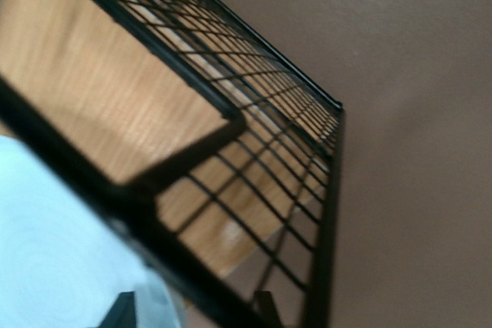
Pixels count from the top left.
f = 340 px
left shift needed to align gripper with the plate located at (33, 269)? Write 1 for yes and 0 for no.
1
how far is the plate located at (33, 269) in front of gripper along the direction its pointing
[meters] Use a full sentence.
The fingertips would come level with the plate located at (33, 269) after a forward move of 0.028 meters.
